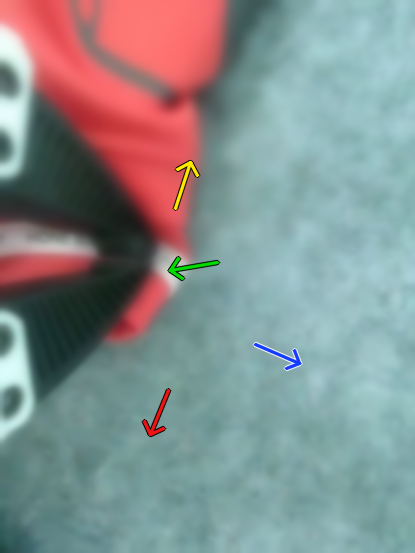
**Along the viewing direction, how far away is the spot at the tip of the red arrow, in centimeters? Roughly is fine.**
13 centimetres.

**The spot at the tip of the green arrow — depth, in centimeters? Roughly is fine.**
12 centimetres.

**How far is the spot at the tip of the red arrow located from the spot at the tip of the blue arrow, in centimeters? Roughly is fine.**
6 centimetres.

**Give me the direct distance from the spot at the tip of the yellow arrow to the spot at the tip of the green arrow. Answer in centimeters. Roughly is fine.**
3 centimetres.

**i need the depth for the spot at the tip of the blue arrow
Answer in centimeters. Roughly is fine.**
12 centimetres.

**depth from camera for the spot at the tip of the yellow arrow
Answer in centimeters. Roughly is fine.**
11 centimetres.

